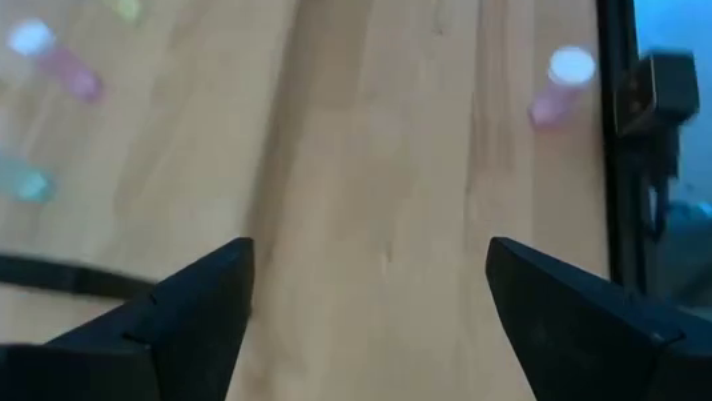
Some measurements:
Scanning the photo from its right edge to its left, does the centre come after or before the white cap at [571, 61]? after
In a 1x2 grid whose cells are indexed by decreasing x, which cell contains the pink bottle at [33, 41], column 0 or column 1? column 1
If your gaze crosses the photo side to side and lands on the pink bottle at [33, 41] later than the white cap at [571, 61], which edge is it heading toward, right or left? left
